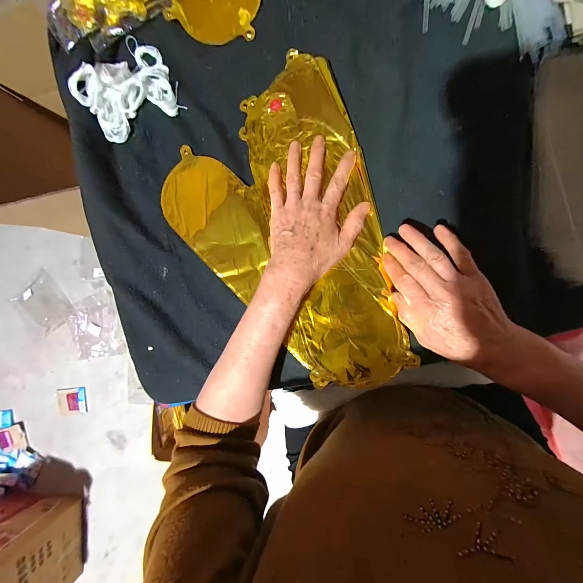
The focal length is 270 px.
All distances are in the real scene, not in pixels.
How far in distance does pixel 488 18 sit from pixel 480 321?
13.49 inches

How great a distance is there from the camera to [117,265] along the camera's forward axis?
381mm

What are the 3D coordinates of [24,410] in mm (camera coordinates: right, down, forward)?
(-1266, 564, 1267)

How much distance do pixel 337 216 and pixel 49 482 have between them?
5.937 ft

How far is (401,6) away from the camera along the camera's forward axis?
0.32 metres

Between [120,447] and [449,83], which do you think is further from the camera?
[120,447]

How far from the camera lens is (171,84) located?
1.178 ft

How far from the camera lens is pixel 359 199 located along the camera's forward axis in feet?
1.10

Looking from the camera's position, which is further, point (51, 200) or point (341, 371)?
point (51, 200)

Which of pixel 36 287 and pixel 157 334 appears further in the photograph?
pixel 36 287

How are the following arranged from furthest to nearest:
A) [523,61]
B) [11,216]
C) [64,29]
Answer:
[11,216]
[64,29]
[523,61]

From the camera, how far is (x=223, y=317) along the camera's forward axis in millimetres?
368

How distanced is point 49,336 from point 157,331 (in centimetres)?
125.3

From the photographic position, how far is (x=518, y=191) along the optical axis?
29.7 cm

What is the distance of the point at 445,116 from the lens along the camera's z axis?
315 mm

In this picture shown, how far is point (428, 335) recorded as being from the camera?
286 mm

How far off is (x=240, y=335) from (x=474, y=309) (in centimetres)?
24.6

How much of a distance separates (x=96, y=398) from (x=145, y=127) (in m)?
1.33

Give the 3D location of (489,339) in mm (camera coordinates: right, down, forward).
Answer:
(194, 47, 262)

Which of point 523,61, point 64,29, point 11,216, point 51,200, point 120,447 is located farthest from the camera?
point 120,447

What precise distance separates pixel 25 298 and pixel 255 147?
1.48m

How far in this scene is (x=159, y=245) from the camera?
0.38m

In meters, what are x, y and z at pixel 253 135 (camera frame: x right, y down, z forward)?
(-0.050, -0.204, 0.349)
